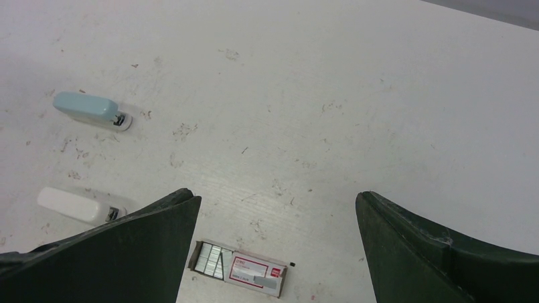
Q: Report fingertip-to-light blue stapler near (91, 110) range. Reply in plain English.
A: 368 mm, roughly.
